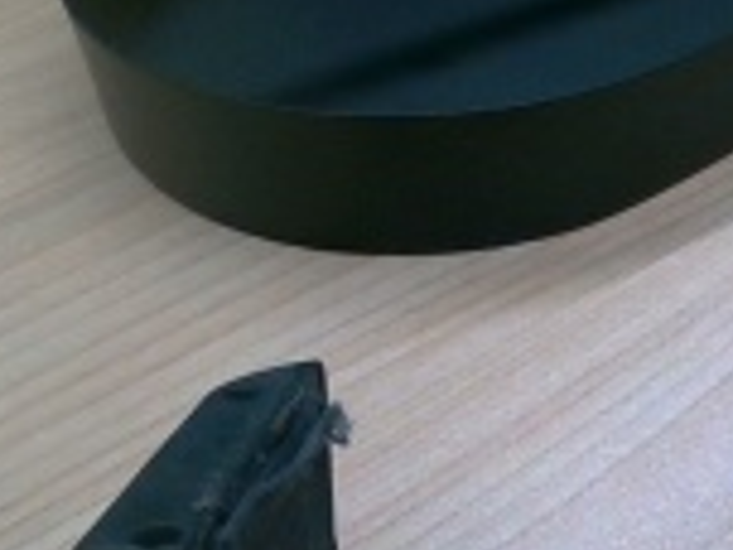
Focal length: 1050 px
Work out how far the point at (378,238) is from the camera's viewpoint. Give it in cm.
approximately 19.3cm

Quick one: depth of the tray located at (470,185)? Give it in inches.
approximately 7.3in

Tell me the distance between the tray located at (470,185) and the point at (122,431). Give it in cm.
approximately 7.1cm

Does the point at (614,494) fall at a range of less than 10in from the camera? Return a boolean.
true

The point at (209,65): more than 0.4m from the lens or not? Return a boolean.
false

